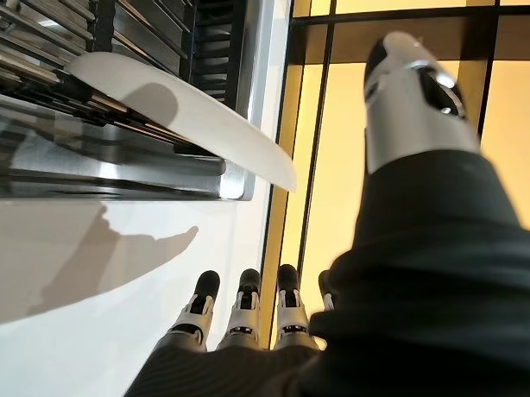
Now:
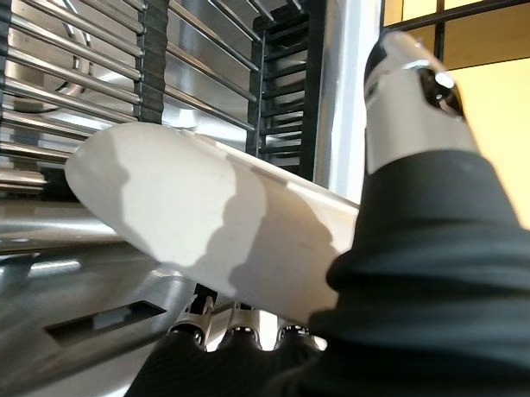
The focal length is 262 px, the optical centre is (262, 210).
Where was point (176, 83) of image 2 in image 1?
[120, 29]
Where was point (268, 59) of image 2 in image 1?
[198, 25]
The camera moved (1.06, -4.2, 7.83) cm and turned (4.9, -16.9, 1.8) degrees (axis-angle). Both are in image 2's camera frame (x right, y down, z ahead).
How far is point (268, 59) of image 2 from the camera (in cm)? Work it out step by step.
Match in image 1: (198, 25)
Lens distortion: small
Corrected for the turn = (198, 25) rotated by (-4.9, 16.9, -1.8) degrees = (273, 62)
Shift in x = 273 - 268 = 5 px, too small to triangulate
Depth by eye ≈ 26.3 cm
